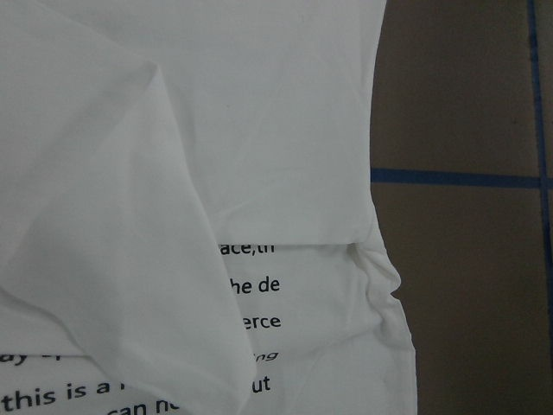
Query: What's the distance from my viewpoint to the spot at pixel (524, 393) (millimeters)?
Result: 324 mm
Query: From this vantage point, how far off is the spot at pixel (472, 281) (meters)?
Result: 0.309 m
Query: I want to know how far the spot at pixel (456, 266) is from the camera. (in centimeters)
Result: 30.3 cm
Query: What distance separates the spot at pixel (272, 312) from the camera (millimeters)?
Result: 234 mm
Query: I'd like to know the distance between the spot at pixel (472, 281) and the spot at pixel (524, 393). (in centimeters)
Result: 10.8 cm
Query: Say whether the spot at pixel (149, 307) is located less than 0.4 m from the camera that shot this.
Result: yep
